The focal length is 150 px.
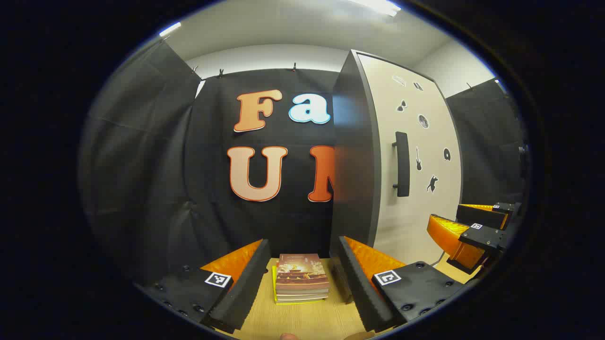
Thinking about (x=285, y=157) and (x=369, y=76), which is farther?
(x=285, y=157)

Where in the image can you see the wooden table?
(302,321)

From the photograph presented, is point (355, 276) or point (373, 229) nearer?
point (355, 276)

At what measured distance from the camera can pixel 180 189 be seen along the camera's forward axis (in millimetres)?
638

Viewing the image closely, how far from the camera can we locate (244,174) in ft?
2.383

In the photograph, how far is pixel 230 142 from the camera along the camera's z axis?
0.737 metres

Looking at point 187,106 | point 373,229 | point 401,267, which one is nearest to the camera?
point 401,267

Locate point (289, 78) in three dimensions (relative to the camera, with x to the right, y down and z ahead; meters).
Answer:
(-0.071, -0.677, 0.774)

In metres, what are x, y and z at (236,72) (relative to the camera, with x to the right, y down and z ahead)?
(-0.463, -0.830, 0.778)

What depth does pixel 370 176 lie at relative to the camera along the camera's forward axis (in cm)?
29.7

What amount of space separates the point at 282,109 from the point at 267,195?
1.715 ft

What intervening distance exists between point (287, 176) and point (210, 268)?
657 millimetres

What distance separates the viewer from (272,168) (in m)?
0.729

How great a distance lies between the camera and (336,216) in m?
0.529

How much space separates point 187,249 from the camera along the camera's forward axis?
1.863 feet

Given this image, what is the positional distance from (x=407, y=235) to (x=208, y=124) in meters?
1.058

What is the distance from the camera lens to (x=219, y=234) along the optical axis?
0.717m

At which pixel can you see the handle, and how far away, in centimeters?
(402,164), 25.0 centimeters

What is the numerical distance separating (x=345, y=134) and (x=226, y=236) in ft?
2.775
